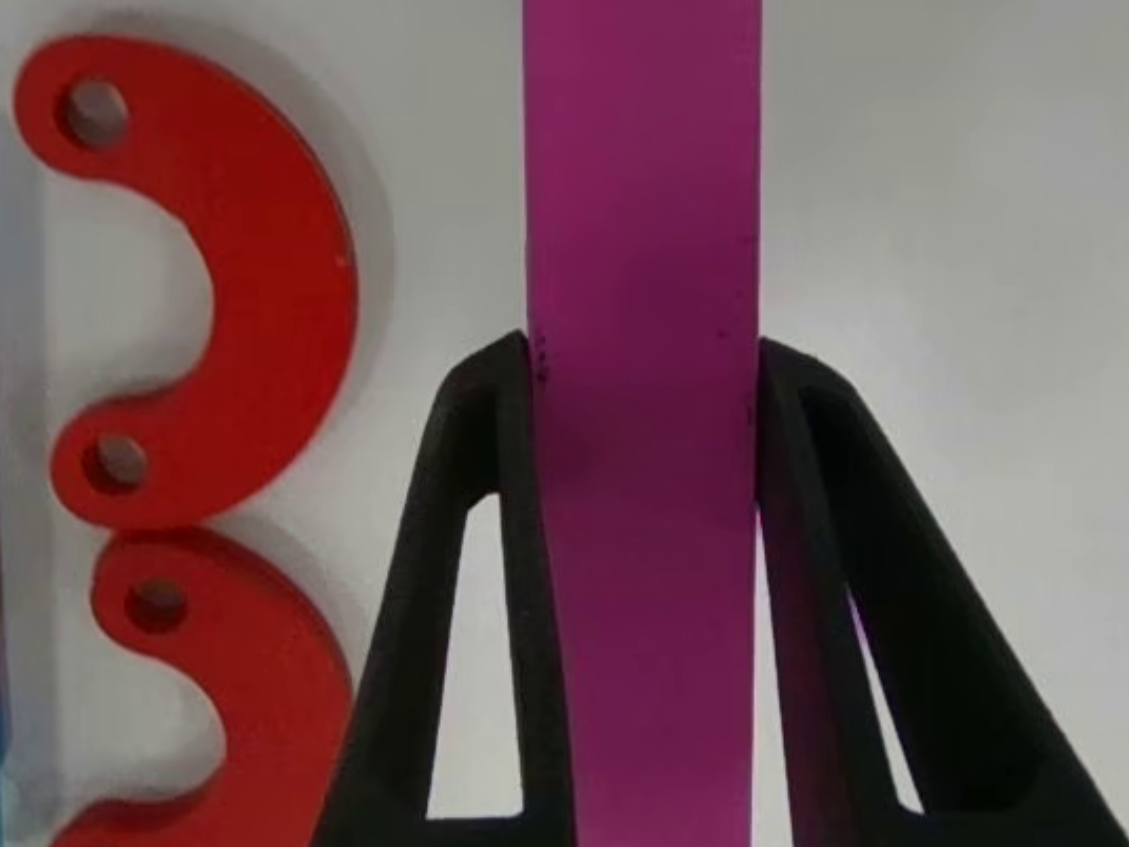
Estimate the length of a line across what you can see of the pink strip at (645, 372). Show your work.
True size: about 2.0 cm
Edge pixels: (538, 372), (755, 372)
Size in the image = 755 - 538 = 217 px
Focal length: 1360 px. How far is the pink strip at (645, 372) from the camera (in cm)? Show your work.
Distance = focal length * true size / size in the image = 1360 * 2.0 / 217 = 12.5 cm
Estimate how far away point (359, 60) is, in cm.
19.0
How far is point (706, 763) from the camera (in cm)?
13.0
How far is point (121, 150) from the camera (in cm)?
18.4
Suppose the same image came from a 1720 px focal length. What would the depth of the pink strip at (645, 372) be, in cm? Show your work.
Distance = focal length * true size / size in the image = 1720 * 2.0 / 217 = 15.9 cm
